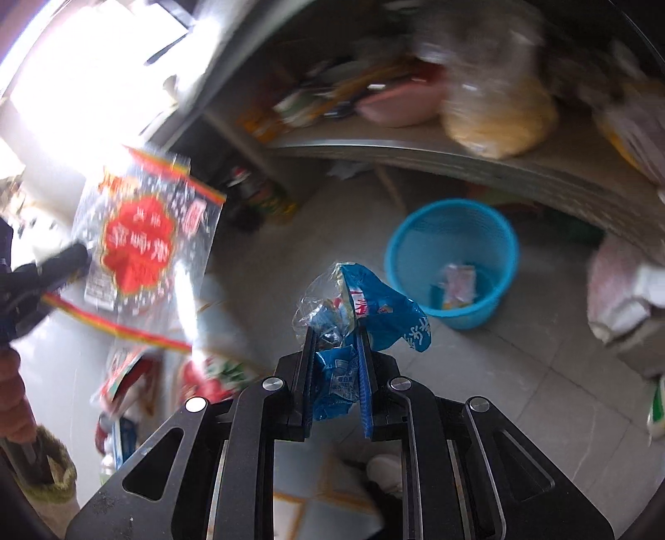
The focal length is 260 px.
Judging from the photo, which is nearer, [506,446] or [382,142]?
[506,446]

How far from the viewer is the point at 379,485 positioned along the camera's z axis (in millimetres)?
405

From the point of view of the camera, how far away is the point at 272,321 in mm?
891

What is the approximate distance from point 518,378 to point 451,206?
39.4cm

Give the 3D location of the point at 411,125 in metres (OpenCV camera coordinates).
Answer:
(0.138, -0.287, 0.425)

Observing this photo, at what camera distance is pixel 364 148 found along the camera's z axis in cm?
48.6

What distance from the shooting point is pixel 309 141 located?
64.8 cm

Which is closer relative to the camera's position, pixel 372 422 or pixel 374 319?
pixel 372 422

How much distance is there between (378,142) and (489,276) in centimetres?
38.6

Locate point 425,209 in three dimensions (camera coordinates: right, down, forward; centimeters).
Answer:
(17.1, -12.8, 48.6)

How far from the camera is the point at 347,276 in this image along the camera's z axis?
0.425ft

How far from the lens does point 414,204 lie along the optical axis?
678mm

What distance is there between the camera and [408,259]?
0.528 meters

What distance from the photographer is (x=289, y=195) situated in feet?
3.651

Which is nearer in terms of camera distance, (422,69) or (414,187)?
(422,69)

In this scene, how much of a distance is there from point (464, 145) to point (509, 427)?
15.43 inches

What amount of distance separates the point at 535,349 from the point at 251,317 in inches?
37.29

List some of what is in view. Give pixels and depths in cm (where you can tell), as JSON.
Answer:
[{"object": "low grey shelf", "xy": [457, 154], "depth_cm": 33.0}, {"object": "grey tiled floor", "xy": [478, 374], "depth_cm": 47.5}, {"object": "round blue plastic mesh wastebasket", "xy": [453, 249]}, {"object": "pale shoe", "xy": [385, 467], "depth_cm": 43.3}]
